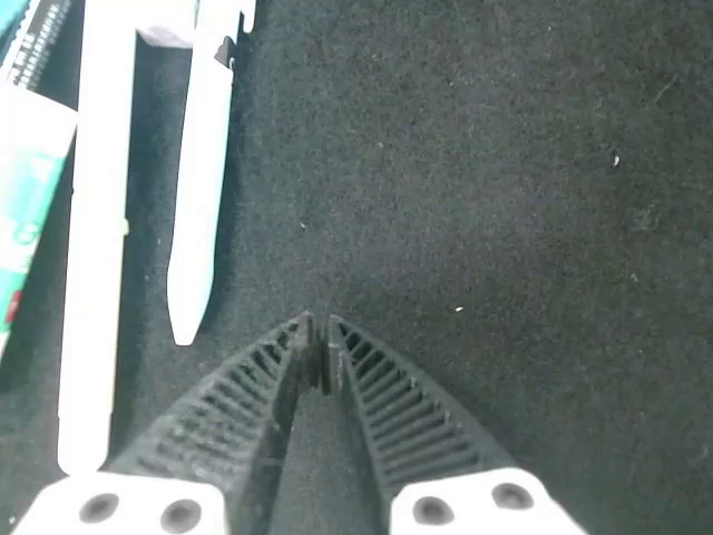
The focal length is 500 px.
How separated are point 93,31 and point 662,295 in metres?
0.164

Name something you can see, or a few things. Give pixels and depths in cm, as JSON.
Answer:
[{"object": "white stick", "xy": [95, 246], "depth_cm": 12.8}, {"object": "tube", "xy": [28, 201], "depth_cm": 12.7}, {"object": "pale pen", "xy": [206, 167], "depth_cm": 13.2}]

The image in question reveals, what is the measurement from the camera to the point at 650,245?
0.137m

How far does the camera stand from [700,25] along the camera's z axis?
0.457 feet

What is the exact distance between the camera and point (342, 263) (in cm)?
13.9

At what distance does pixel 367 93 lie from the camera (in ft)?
0.464

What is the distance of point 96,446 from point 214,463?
0.069 m

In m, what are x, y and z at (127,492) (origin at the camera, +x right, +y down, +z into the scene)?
(-0.032, 0.033, 0.072)

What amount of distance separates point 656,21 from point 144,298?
0.161 metres

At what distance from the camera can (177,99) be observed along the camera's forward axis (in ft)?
0.469

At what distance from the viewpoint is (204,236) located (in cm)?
13.3

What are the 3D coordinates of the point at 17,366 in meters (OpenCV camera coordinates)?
(-0.092, 0.029, 0.140)

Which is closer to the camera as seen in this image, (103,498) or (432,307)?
(103,498)

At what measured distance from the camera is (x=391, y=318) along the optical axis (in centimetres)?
13.8

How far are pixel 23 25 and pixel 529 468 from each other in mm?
177

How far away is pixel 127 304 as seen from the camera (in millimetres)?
140

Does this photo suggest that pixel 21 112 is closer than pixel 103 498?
No

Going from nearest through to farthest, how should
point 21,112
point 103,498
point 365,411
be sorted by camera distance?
point 103,498
point 365,411
point 21,112
